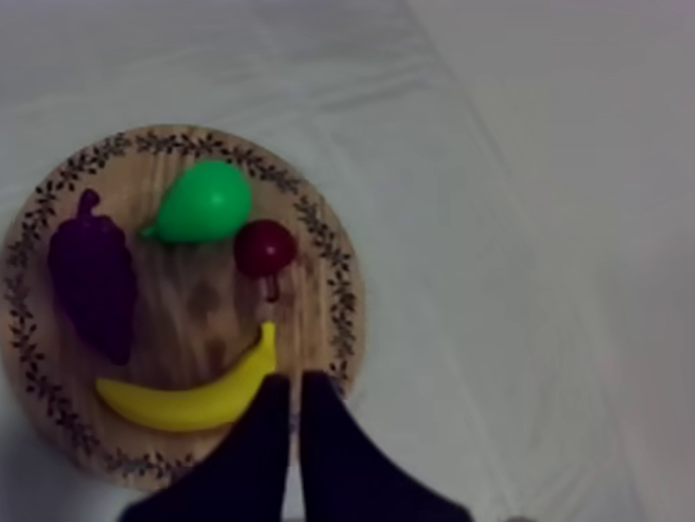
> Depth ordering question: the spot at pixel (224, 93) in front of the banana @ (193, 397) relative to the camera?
no
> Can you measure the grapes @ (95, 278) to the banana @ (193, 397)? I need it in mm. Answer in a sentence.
From the grapes @ (95, 278) to the banana @ (193, 397) it is 109 millimetres.
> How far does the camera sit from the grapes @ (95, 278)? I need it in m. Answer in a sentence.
Relative to the camera, the grapes @ (95, 278) sits at a depth of 0.346 metres.
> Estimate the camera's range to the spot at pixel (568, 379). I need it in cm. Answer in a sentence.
Looking through the camera, the spot at pixel (568, 379) is about 54.3 centimetres away.
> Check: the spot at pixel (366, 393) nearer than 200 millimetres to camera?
no
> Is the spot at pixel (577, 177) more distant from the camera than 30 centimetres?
yes
